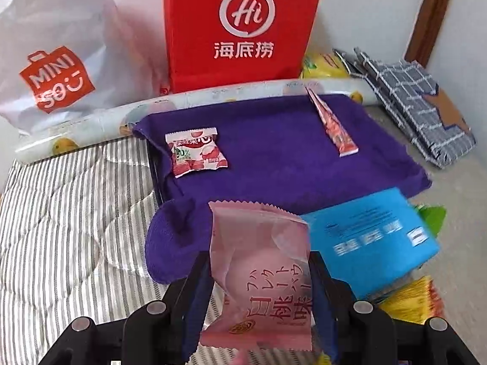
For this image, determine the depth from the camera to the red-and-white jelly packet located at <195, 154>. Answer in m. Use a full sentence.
The depth of the red-and-white jelly packet located at <195, 154> is 0.295 m.
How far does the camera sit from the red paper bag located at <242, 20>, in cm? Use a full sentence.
The red paper bag located at <242, 20> sits 32.2 cm from the camera.
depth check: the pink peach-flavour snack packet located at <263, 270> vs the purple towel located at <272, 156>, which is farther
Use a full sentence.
Between the pink peach-flavour snack packet located at <263, 270> and the purple towel located at <272, 156>, the greater distance from the camera belongs to the purple towel.
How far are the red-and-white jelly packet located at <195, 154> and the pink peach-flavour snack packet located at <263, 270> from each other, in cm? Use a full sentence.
In the real scene, the red-and-white jelly packet located at <195, 154> and the pink peach-flavour snack packet located at <263, 270> are separated by 21.9 cm, point to point.
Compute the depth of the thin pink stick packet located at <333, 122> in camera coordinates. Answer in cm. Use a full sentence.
From where the picture was taken, the thin pink stick packet located at <333, 122> is about 36.4 cm away.
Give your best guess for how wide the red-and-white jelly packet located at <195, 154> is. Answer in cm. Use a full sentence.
The width across the red-and-white jelly packet located at <195, 154> works out to 5.6 cm.
